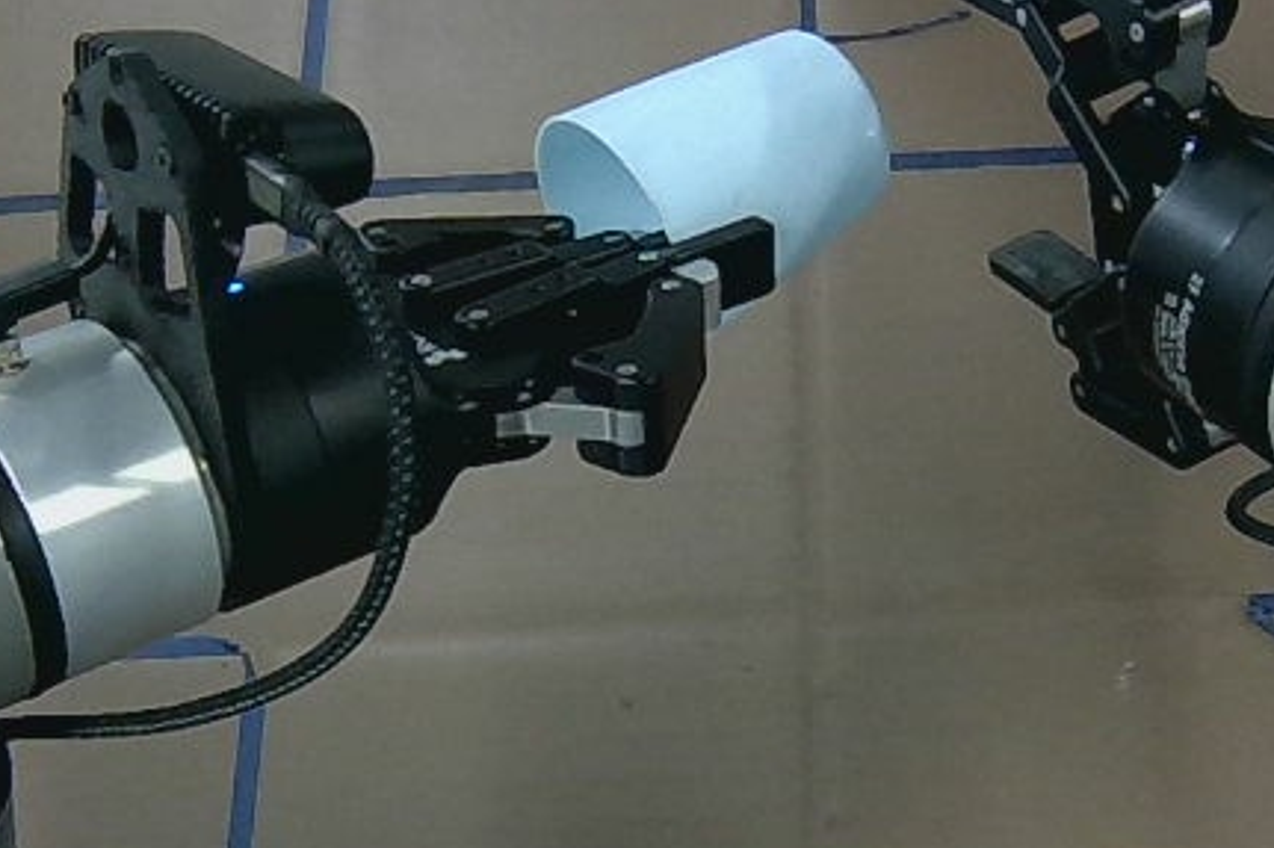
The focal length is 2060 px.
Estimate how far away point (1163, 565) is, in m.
0.890
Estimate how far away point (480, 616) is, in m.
0.897
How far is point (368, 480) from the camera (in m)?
0.478
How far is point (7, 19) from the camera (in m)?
1.050
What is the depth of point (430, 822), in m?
0.860
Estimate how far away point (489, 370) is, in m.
0.501
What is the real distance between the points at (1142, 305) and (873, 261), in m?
0.460
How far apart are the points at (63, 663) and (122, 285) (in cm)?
8.5
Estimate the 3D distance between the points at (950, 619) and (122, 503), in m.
0.492
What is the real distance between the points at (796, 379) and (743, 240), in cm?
36.7
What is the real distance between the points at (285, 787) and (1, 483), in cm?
45.2
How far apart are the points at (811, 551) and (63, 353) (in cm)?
47.9
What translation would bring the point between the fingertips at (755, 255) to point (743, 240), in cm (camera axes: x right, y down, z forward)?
-0.3, -0.1, -1.4
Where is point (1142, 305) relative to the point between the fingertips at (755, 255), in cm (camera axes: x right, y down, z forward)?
9.6, 2.6, -7.1
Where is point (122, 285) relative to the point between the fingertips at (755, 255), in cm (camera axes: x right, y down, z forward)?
-13.9, 3.0, -12.4
